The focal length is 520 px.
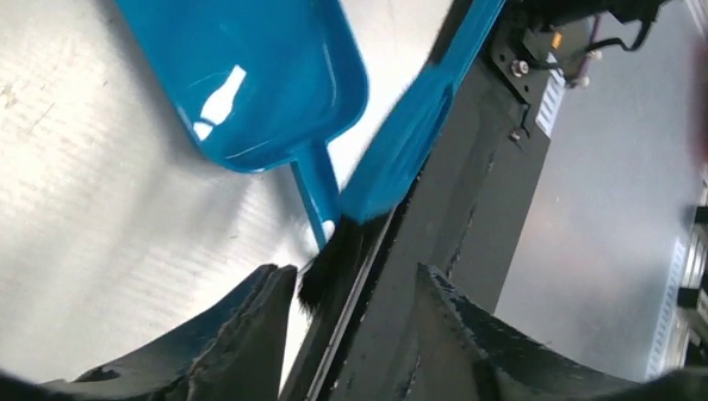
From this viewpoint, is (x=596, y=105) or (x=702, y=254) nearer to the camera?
(x=596, y=105)

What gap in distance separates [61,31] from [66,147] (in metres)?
0.05

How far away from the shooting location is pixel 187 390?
0.203 ft

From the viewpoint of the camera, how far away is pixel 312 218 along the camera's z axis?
11.39 inches

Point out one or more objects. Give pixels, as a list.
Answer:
- brush (417, 124)

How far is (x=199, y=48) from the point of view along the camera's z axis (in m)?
0.26

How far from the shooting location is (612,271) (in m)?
0.56

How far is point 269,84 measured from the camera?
29.0cm

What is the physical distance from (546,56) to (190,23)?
1.064ft

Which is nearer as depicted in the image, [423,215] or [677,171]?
[423,215]

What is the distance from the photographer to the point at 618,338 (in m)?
0.57

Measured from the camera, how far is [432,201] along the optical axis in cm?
38.0

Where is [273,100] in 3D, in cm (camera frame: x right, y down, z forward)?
(-4.3, -5.5, 29.1)

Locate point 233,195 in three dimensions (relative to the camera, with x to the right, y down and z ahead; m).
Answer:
(-0.063, -0.003, 0.277)

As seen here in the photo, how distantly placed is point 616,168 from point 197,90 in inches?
18.86

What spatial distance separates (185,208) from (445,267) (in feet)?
0.67

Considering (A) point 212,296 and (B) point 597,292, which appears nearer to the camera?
(A) point 212,296

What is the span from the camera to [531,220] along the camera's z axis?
1.505 feet
